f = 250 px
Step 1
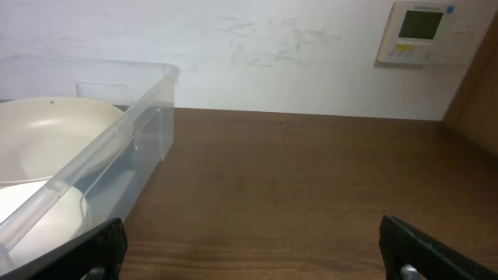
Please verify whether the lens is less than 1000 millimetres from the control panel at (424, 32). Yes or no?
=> yes
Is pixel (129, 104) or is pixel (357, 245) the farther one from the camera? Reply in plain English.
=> Pixel (129, 104), I'd say.
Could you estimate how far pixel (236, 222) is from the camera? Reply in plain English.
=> Roughly 316 millimetres.
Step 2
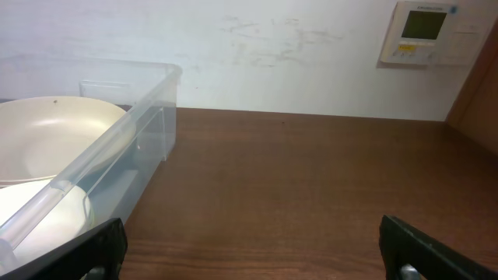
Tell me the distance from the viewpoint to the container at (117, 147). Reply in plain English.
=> I'd estimate 238 millimetres.
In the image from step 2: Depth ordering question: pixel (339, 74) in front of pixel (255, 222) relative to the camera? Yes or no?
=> no
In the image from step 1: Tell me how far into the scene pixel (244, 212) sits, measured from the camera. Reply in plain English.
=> 333 millimetres, roughly.
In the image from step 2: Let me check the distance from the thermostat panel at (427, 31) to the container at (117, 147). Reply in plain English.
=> My estimate is 641 millimetres.
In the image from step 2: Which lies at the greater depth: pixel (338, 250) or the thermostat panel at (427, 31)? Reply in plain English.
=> The farther one is the thermostat panel at (427, 31).
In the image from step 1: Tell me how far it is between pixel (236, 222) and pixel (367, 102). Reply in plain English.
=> Looks like 487 millimetres.
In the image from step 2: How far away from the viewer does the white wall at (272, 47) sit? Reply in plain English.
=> It's about 557 millimetres away.
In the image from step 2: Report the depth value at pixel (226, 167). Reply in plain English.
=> The depth is 418 millimetres.
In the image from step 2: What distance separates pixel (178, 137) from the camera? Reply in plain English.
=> I'd say 491 millimetres.
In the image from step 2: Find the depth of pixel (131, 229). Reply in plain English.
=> Depth: 295 millimetres.
